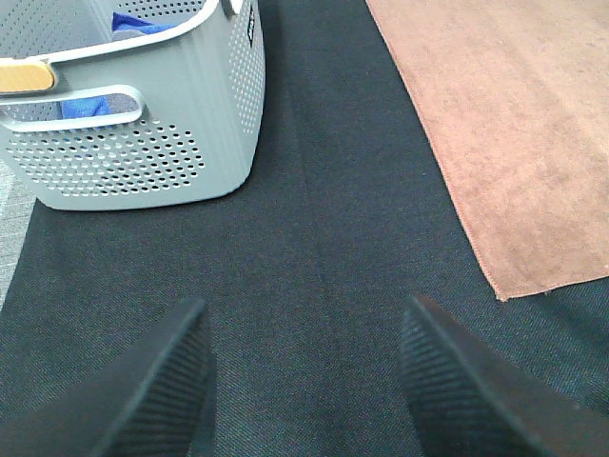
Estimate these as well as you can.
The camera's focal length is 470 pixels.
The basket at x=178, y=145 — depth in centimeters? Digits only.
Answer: 40.3
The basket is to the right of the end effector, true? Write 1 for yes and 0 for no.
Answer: 0
